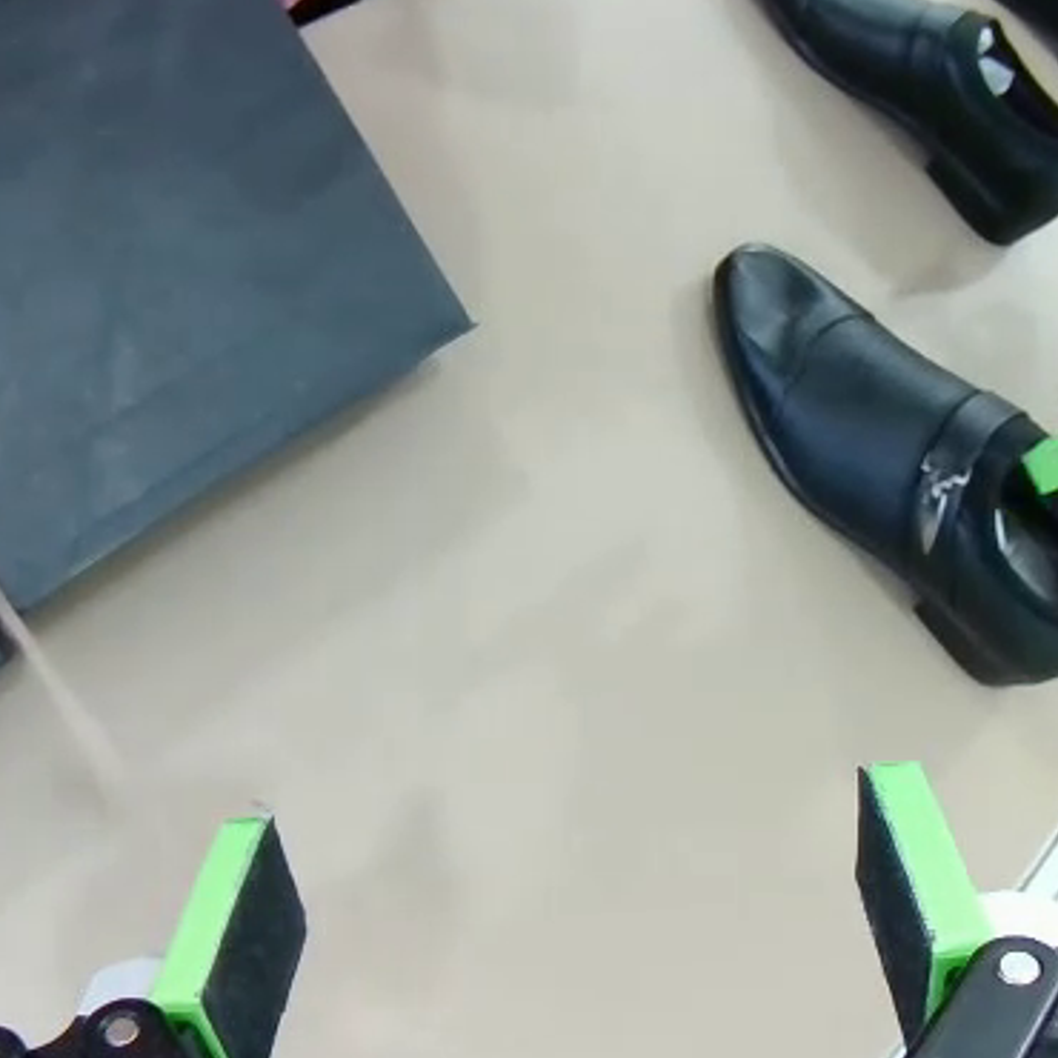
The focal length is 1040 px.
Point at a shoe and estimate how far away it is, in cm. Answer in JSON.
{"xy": [902, 453], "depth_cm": 47.2}
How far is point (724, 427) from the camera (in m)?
0.518
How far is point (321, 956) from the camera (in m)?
0.394
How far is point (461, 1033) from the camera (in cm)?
40.0
